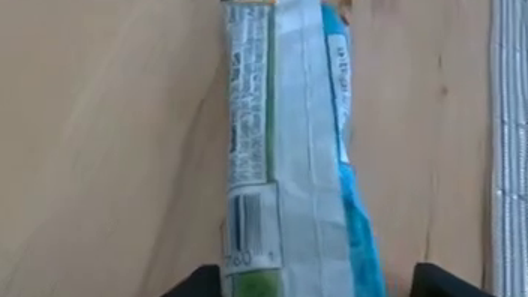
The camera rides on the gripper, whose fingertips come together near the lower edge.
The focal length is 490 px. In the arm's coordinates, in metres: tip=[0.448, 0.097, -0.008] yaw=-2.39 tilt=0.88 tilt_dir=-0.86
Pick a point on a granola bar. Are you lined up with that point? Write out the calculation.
Granola bar: pixel (293, 231)
Spot straight below the gripper: (319, 285)
Error right in the image ≈ -0.007 m
Error up in the image ≈ 0.003 m
Image right, in the arm's axes = (cos(yaw), sin(yaw)) = (cos(-2.39), sin(-2.39)) = (-0.731, -0.683)
Image up, in the arm's axes = (-sin(yaw), cos(yaw)) = (0.683, -0.731)
Move = error right × image right + error up × image up = -0.007 × (-0.731, -0.683) + 0.003 × (0.683, -0.731) = (0.007, 0.003) m
Target = tip + move = (0.448, 0.097) + (0.007, 0.003) = (0.455, 0.100) m
Distance to move = √(0.007² + 0.003²) = 0.008 m
Lined up (within 0.02 m)? 0.008 < 0.02, so yes
